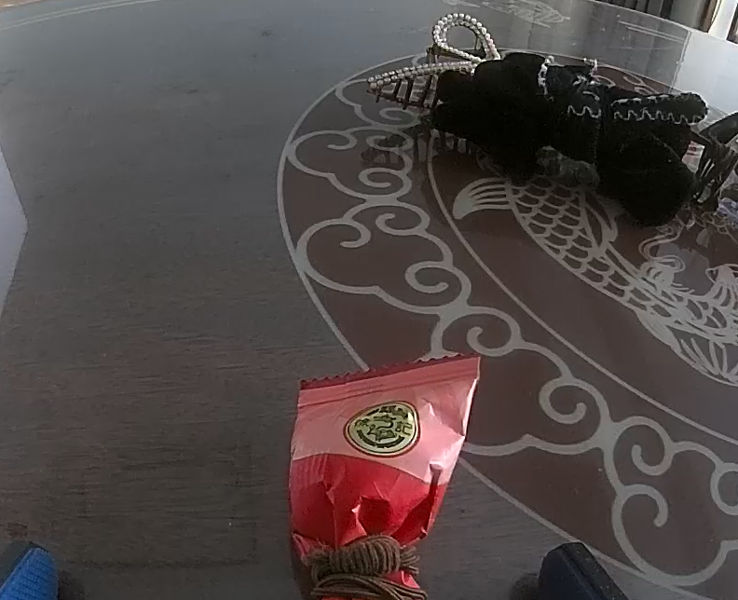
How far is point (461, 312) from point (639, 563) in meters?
0.083

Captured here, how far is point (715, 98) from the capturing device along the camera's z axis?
0.350m

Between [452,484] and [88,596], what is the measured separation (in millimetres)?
83

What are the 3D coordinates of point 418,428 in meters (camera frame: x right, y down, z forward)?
(0.009, 0.023, 0.101)

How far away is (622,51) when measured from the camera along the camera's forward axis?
0.376 metres

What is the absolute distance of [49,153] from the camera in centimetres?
20.9

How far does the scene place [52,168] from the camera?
20.1cm

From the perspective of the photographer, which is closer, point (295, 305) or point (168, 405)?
point (168, 405)

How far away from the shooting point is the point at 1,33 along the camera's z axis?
1.099 feet

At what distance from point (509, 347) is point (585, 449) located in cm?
3.5

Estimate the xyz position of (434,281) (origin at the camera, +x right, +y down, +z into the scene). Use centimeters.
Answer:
(1.9, -0.6, 17.0)

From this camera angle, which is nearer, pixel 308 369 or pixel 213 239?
pixel 308 369

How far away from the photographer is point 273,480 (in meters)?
0.121

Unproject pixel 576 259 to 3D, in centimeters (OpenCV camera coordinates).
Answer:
(7.0, -1.5, 18.6)

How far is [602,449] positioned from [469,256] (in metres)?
0.073

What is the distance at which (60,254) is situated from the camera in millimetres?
166

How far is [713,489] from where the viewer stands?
13.0 centimetres

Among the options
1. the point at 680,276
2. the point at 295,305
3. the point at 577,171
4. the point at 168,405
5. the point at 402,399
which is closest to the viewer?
the point at 402,399

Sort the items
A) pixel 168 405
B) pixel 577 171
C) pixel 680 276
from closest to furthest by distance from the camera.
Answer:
pixel 168 405 < pixel 680 276 < pixel 577 171

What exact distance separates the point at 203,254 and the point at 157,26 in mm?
237

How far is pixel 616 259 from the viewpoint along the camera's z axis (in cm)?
19.0

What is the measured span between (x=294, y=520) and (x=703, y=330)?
0.497ft

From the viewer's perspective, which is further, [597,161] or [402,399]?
[597,161]
